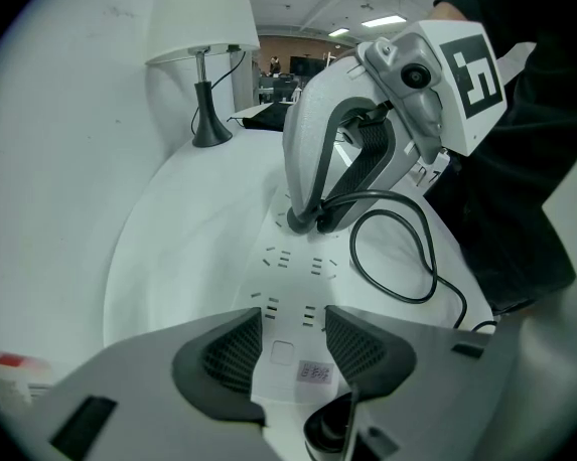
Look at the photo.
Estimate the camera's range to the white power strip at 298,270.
That's 13.0 cm.
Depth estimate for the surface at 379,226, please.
20.4 cm, roughly.
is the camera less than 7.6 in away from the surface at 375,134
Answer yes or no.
yes
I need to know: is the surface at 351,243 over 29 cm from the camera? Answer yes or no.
no
